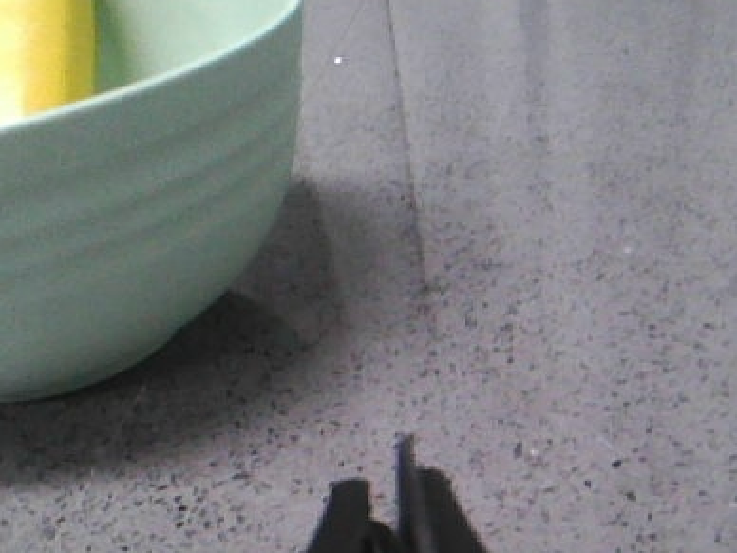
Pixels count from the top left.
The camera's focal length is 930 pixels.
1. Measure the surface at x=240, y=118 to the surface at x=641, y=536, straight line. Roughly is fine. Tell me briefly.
0.14 m
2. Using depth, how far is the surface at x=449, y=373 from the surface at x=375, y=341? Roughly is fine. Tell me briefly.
Roughly 0.03 m.
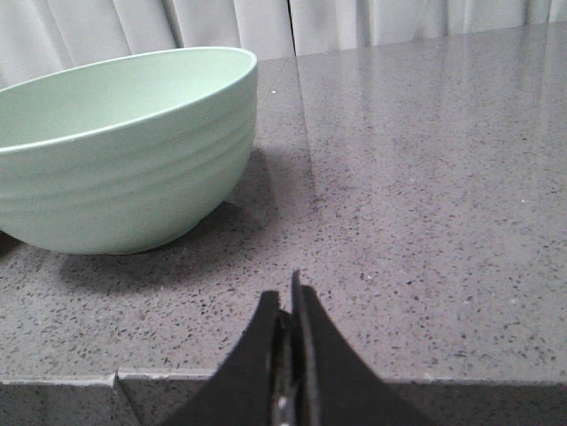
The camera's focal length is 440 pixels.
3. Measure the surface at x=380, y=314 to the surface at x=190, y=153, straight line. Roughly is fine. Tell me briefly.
0.12 m
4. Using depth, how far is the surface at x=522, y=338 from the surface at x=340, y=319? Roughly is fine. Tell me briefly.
Roughly 0.08 m.
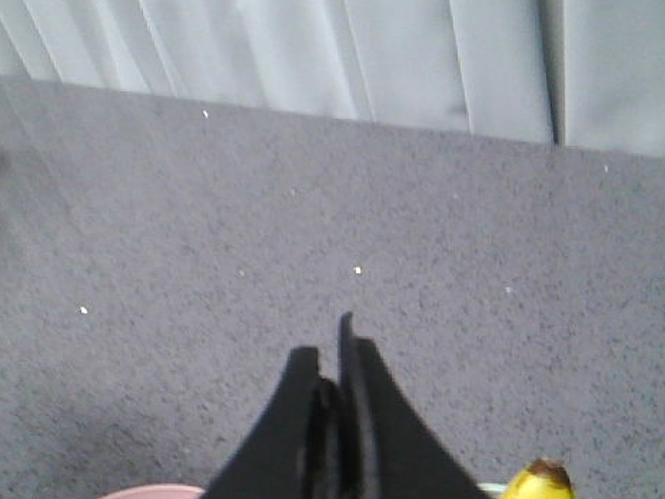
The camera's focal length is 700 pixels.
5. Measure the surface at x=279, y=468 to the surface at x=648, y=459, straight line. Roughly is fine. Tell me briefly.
0.40 m
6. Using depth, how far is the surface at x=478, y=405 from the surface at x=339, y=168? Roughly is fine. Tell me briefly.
Roughly 0.33 m.
